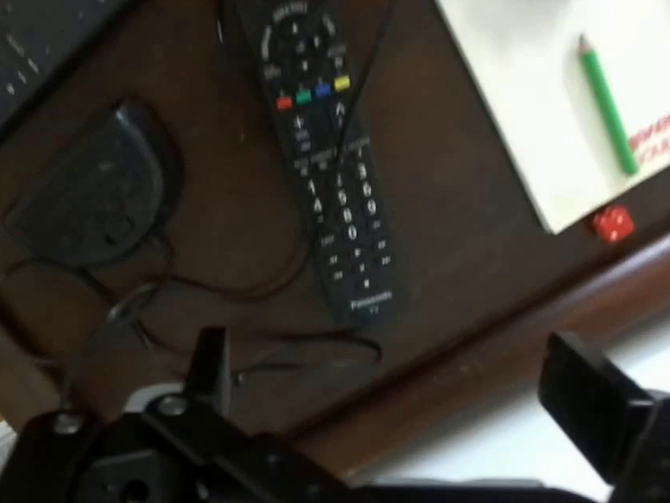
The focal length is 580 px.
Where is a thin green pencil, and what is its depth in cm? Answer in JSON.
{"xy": [610, 113], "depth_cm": 33.9}
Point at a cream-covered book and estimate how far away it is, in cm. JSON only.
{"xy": [523, 90], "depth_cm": 33.6}
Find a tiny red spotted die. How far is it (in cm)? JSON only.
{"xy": [613, 223], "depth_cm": 35.8}
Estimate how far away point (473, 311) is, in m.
0.386
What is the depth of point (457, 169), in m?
0.354
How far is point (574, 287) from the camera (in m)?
0.377
